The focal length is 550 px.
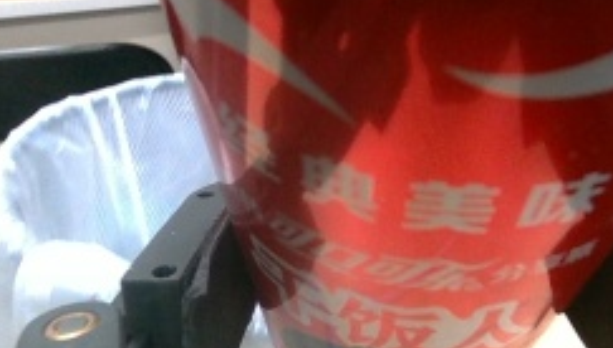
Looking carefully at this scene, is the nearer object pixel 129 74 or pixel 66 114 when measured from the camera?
pixel 66 114

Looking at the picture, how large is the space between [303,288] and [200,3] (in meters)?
0.039

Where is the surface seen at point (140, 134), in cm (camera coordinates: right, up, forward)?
(-9.4, 2.2, 32.2)

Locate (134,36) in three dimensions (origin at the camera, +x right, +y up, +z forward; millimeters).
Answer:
(-491, 398, 1637)

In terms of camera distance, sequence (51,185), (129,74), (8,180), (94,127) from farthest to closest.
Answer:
(129,74)
(94,127)
(51,185)
(8,180)

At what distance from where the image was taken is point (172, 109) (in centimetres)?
33.5

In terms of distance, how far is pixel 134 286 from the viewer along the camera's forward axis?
0.072 meters

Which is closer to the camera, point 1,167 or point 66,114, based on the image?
point 1,167

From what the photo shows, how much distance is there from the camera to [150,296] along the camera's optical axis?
2.84 inches

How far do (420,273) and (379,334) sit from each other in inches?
0.59

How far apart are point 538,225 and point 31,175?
238mm

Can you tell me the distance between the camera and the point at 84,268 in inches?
6.54

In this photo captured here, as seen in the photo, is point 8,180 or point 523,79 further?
point 8,180

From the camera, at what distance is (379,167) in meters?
0.051

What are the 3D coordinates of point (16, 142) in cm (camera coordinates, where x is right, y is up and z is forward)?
(-12.1, 1.3, 24.1)

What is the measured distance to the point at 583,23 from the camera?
38 millimetres

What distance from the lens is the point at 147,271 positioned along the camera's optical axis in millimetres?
75

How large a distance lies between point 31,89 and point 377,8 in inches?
38.02

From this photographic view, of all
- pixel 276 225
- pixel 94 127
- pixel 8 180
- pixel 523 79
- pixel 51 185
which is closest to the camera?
pixel 523 79

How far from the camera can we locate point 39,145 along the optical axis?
25.5cm

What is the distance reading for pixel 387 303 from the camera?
0.066 meters

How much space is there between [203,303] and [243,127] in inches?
1.22
